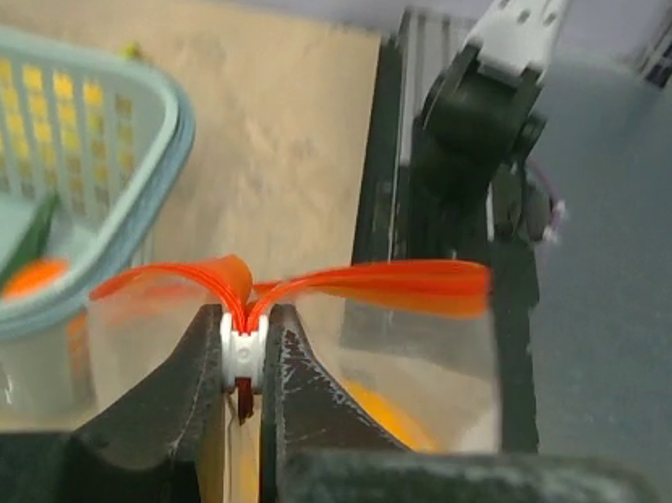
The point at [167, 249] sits 50.3 centimetres from the camera.
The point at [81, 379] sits 36.6 centimetres from the camera.
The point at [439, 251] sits 54.2 centimetres from the camera.
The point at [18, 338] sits 26.3 centimetres from the camera.
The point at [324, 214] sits 55.7 centimetres from the camera.
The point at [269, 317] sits 13.3 centimetres from the camera.
